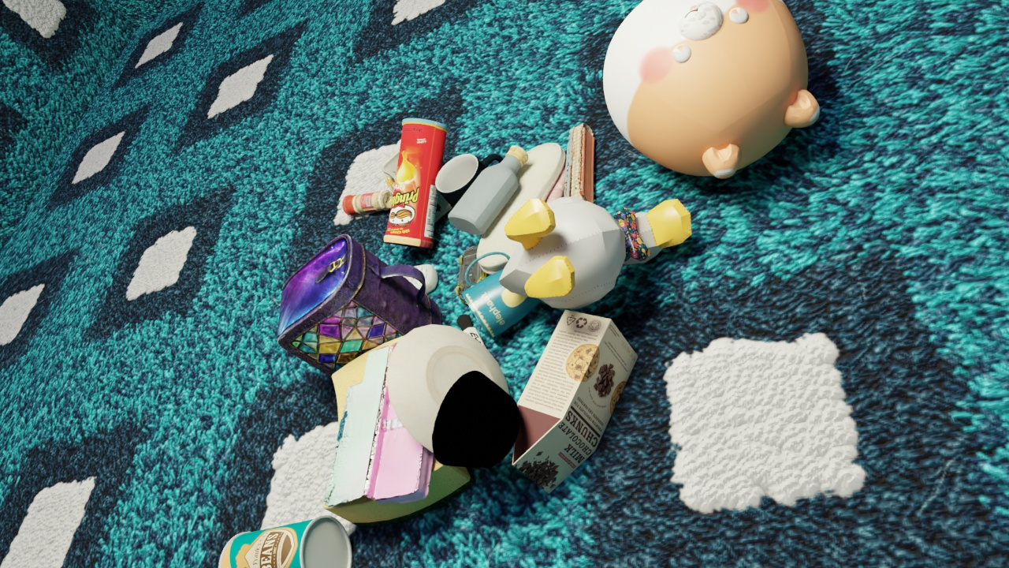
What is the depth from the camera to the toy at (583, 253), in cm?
94.5
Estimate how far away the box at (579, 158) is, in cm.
116.8
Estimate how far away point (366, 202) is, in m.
1.40
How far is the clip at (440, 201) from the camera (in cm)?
132.7
